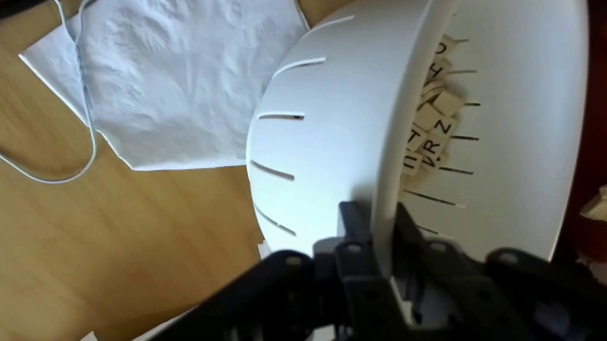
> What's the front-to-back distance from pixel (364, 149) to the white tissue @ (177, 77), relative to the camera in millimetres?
121mm.
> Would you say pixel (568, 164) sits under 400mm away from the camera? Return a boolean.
true
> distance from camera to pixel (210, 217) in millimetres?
326mm, roughly.
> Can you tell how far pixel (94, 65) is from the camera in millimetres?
It's about 247mm away.
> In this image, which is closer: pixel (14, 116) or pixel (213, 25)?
Going with pixel (14, 116).
